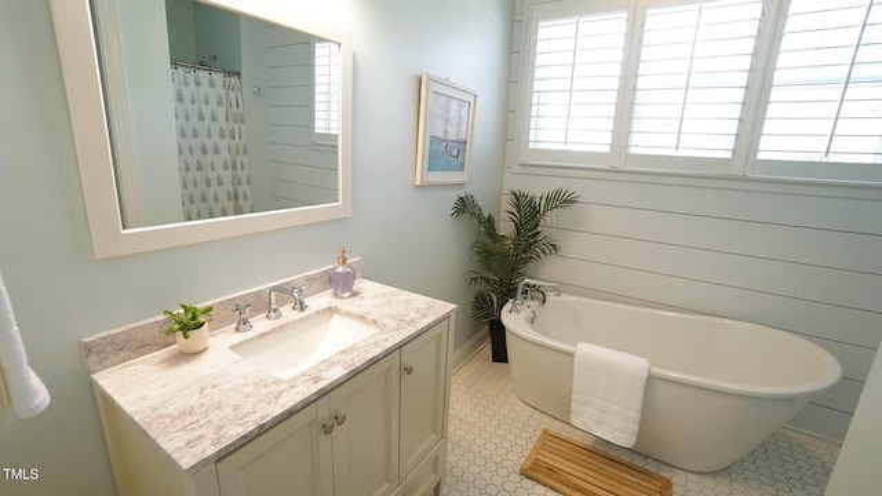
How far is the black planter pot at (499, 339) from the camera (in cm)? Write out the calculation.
Edge pixels: (495, 319), (500, 363)
Physical span ≈ 32.4 cm
Span in pixels = √((500 - 495)² + (363 - 319)²) = 44 px
Focal length ≈ 380 px
Distance from the camera = focal length × physical span / span in pixels = 380 × 32.4 / 44 = 279.8 cm
